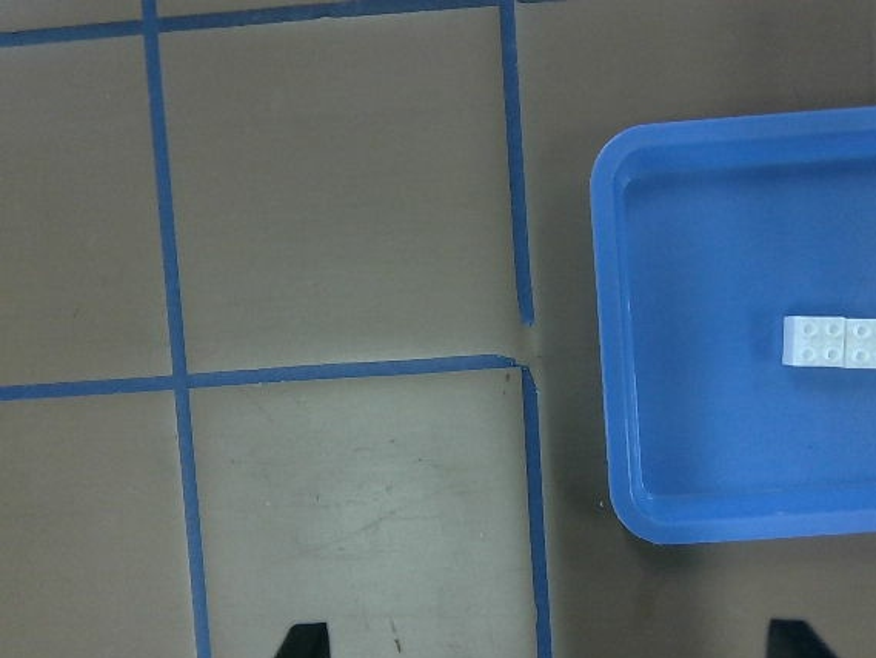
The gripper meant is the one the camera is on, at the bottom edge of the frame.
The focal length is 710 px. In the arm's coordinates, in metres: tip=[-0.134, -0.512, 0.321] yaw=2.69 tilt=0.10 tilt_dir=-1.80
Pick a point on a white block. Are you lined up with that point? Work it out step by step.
White block: pixel (812, 338)
Going straight down, the gripper lands at: (530, 446)
Offset right in the image ≈ 0.183 m
Offset up in the image ≈ 0.070 m
Image right, in the arm's axes = (cos(yaw), sin(yaw)) = (cos(2.69), sin(2.69)) = (-0.900, 0.436)
Image up, in the arm's axes = (-sin(yaw), cos(yaw)) = (-0.436, -0.900)
Move = offset right · image right + offset up · image up = 0.183 · (-0.900, 0.436) + 0.070 · (-0.436, -0.900) = (-0.195, 0.017) m
Target = tip + move = (-0.134, -0.512) + (-0.195, 0.017) = (-0.329, -0.495) m
Length of the move = √((-0.195)² + 0.017²) = 0.196 m
Lined up (within 0.02 m)? 0.196 ≥ 0.02, so no
